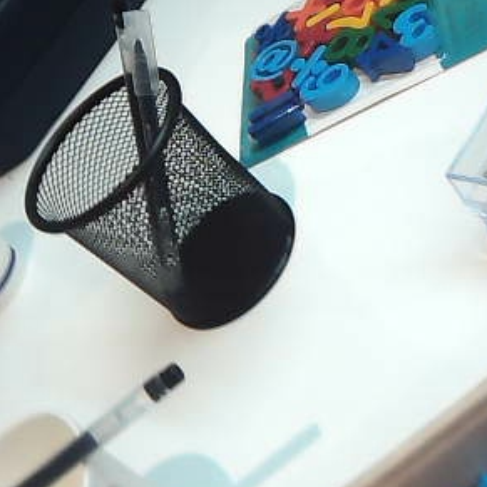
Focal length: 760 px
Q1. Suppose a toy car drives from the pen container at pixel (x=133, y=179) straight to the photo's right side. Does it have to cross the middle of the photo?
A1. Yes.

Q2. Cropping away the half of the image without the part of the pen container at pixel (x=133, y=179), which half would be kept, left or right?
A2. Left.

